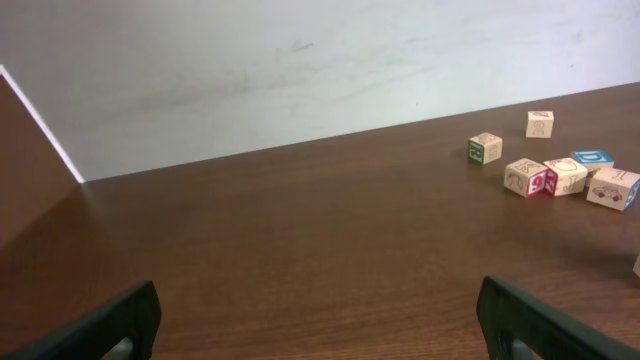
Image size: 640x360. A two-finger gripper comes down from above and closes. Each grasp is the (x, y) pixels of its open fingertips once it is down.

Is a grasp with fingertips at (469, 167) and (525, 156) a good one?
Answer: No

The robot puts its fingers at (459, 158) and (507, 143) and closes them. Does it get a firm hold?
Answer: Yes

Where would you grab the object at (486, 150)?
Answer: [[459, 151], [510, 151]]

